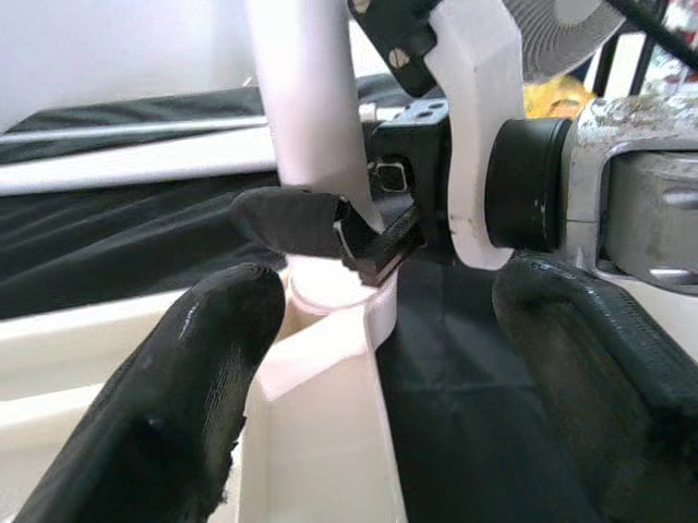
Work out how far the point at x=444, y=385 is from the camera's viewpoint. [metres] 0.232 metres.
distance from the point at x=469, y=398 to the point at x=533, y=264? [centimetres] 15.5 centimetres.
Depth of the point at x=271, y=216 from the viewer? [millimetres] 167 millimetres.
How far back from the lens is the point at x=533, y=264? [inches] 3.4 inches.
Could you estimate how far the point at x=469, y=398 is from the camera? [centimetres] 22.3 centimetres.
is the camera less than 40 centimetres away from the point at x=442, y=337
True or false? True.
